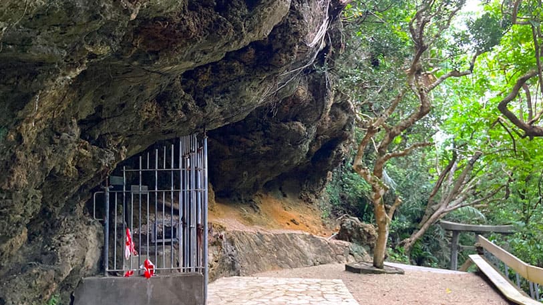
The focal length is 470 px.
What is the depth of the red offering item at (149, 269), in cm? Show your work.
Opposite edges: (149, 259), (148, 278)
Physical span: about 26.4 cm
Span in the image = sqrt((149 - 148)^2 + (278 - 259)^2) = 19 px
Distance from the camera = focal length * physical span / span in the image = 470 * 26.4 / 19 = 653.1 cm
